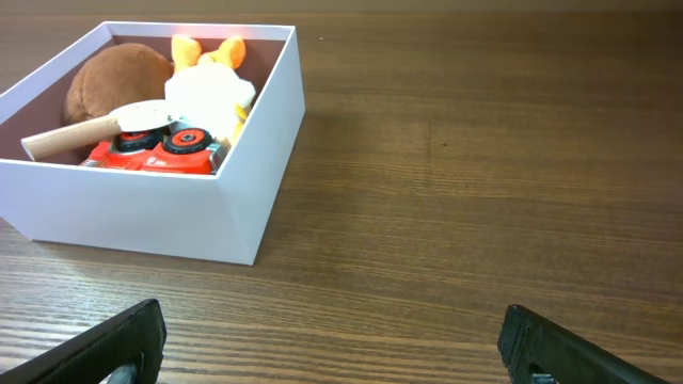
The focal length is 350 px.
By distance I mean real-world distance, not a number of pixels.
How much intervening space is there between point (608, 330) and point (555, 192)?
11.6 centimetres

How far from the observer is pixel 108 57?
29.0cm

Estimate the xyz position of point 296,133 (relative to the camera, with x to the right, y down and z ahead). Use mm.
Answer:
(-42, -57, 346)

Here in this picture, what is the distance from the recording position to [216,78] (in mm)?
301

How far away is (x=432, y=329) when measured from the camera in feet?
0.723

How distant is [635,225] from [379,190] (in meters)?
0.201

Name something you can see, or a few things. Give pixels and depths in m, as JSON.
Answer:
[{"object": "pale stick", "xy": [75, 136], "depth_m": 0.248}]

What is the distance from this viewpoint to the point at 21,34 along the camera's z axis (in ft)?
1.771

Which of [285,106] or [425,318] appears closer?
[425,318]

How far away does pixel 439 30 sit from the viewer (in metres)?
0.504

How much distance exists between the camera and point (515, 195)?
29.1cm

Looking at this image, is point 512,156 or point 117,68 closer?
point 117,68

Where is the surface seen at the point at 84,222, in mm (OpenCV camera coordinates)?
(-185, 23, 250)

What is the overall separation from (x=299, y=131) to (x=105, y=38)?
8.10 inches

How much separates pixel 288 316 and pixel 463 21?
1.637 feet

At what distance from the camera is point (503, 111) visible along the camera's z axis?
1.214 feet

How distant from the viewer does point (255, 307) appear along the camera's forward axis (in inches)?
9.21

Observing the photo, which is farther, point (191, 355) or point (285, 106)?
point (285, 106)
